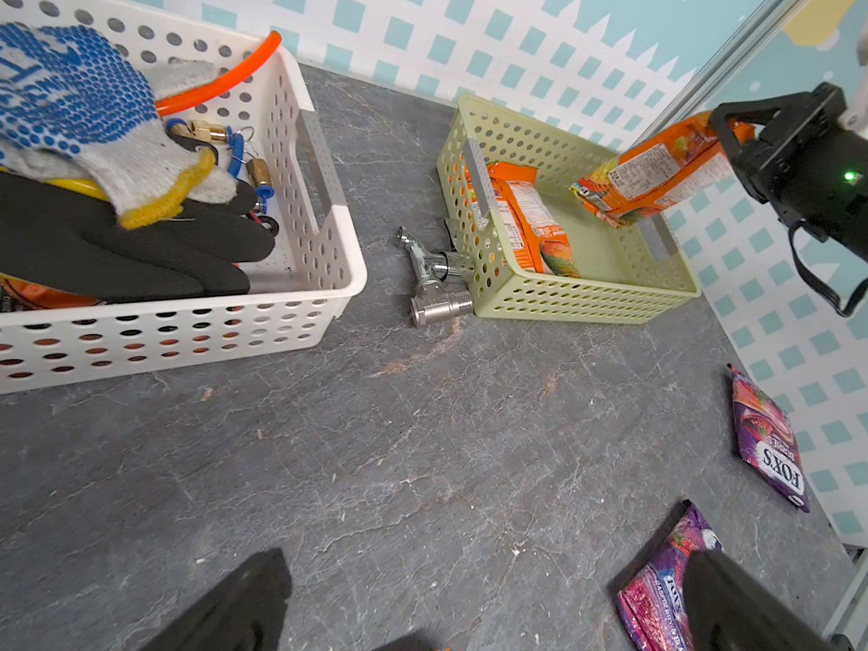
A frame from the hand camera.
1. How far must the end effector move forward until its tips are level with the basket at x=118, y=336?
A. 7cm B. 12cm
B. 12cm
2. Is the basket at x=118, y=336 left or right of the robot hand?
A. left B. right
A. left
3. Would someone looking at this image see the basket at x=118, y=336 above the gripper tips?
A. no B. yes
B. yes
